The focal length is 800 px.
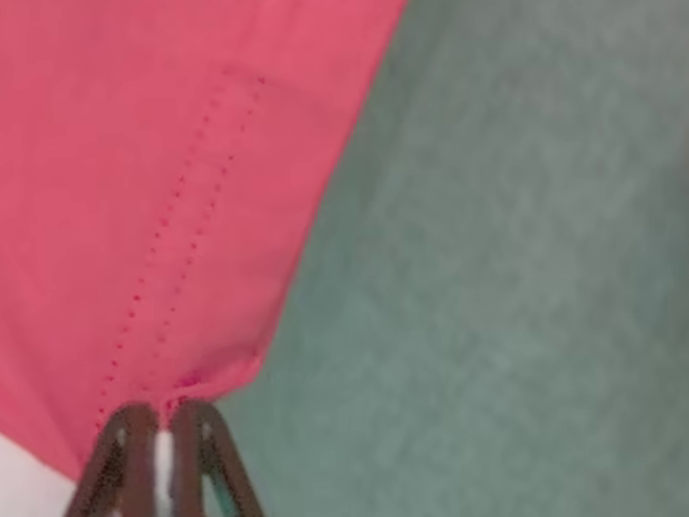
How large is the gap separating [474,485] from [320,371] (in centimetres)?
4.0

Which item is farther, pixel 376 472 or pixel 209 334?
pixel 376 472

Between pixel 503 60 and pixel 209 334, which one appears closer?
pixel 209 334

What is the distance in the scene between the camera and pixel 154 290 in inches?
5.53

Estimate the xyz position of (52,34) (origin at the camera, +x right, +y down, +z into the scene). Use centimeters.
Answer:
(-5.4, -4.2, 14.8)

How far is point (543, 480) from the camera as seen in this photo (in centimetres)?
17.3

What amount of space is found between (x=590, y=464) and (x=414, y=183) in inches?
2.65

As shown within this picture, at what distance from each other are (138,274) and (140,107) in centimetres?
3.1

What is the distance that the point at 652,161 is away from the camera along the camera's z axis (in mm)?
174

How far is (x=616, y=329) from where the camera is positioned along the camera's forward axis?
17.4 cm

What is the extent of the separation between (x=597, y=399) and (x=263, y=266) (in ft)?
0.249

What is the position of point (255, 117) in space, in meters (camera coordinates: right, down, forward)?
(-0.016, -0.025, 0.147)

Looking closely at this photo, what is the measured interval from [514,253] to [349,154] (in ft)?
0.125

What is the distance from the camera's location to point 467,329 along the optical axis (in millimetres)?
171

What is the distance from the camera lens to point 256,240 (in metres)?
0.143

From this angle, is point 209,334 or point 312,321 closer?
point 209,334

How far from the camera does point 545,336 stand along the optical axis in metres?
0.172

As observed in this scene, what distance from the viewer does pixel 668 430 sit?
0.176 metres

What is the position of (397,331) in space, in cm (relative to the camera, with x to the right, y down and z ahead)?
(1.0, 1.5, 16.9)

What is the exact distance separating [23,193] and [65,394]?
1.54 inches

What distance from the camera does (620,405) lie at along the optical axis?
17.4 centimetres
